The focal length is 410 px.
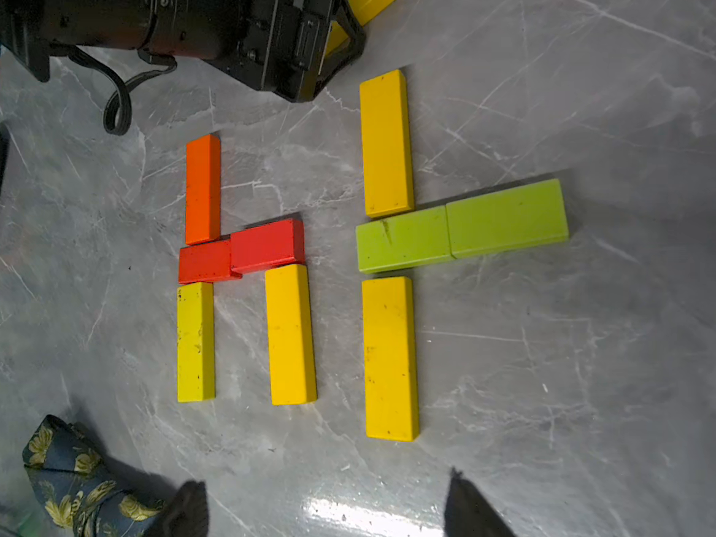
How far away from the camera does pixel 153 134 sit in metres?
0.40

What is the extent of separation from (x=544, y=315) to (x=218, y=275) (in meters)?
0.23

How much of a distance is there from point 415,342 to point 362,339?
0.04 metres

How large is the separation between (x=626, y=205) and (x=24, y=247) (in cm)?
62.2

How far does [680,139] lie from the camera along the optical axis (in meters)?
0.22

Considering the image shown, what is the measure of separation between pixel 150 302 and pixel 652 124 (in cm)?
38.7

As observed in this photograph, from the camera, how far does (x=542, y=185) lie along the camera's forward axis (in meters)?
0.23

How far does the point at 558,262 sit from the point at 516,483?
113mm

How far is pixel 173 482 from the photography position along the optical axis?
1.086ft

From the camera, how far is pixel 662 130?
0.748 feet

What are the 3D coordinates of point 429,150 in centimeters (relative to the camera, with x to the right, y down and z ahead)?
(4.5, -7.2, 27.8)

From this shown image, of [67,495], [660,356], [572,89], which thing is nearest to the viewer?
[660,356]

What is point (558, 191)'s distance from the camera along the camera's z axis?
0.23 metres

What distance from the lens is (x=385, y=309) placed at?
0.26m

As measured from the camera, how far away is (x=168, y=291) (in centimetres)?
36.2

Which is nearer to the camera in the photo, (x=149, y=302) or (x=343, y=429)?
(x=343, y=429)

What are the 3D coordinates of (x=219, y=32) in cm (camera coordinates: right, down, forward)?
(-7.5, -11.8, 21.4)

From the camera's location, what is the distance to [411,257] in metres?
0.26

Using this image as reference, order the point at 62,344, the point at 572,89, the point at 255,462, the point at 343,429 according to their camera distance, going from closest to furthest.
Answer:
the point at 572,89 < the point at 343,429 < the point at 255,462 < the point at 62,344

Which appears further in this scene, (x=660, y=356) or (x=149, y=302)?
(x=149, y=302)

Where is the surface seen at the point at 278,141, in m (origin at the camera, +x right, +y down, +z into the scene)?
(-0.066, -0.096, 0.330)

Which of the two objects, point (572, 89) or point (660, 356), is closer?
point (660, 356)

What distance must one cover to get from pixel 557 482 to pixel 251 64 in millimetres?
267
